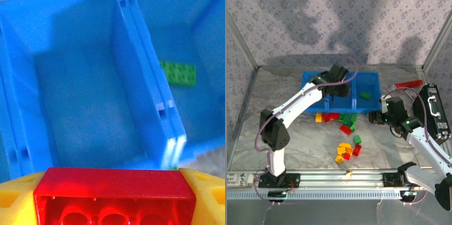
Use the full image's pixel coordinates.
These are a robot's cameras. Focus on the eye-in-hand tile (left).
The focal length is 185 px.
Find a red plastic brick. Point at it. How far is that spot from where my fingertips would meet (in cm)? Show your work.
Where the fingertips would meet: pixel (112, 181), depth ~ 9.3 cm
Red plastic brick: pixel (115, 187), depth ~ 7.0 cm
Forward = object depth - fingertip depth = 7.0 - 9.3 = -2.3 cm
Right of the fingertips ~ 0.1 cm
Down from the fingertips ~ -0.6 cm
Total distance = sqrt(forward**2 + right**2 + down**2) = sqrt((-2.3)**2 + 0.1**2 + (-0.6)**2) = 2.4 cm
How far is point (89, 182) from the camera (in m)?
0.07
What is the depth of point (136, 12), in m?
0.21
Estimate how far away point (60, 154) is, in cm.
27.9
